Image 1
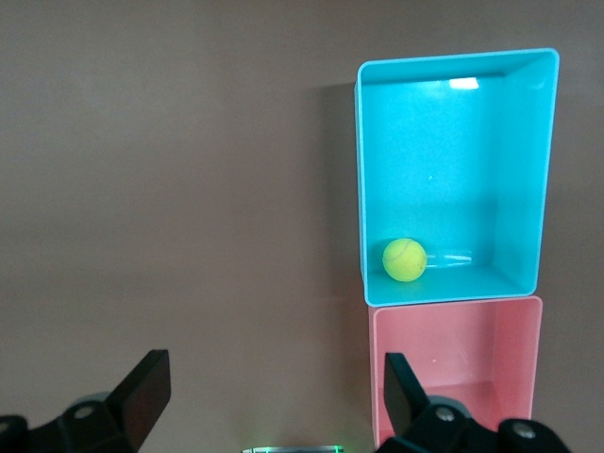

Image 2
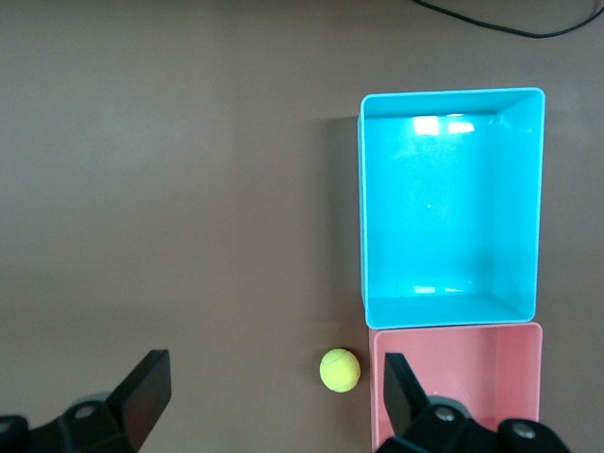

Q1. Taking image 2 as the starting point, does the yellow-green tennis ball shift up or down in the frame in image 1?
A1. up

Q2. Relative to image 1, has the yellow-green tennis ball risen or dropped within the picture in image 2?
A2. dropped

